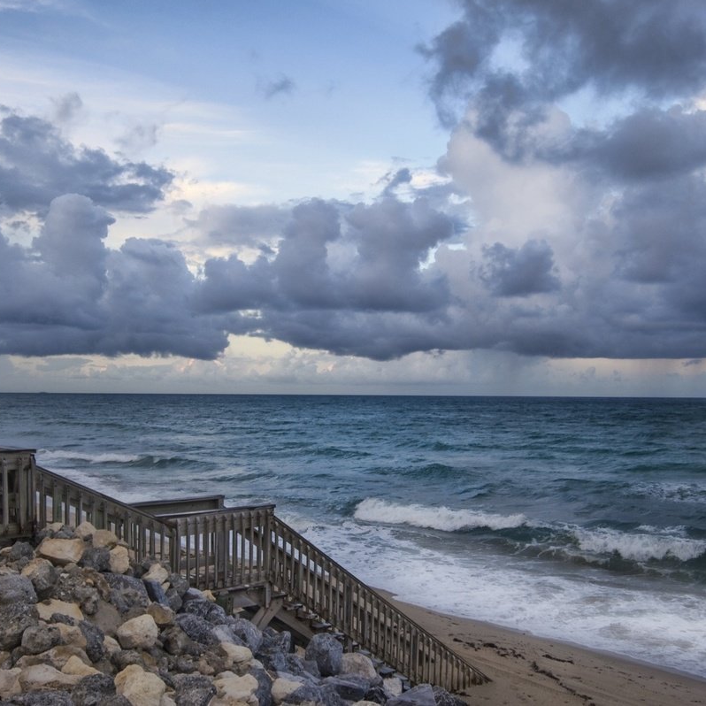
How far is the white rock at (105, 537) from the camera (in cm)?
818.8
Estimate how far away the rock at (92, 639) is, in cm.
620.7
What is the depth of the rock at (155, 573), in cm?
794.5
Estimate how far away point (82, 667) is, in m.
5.73
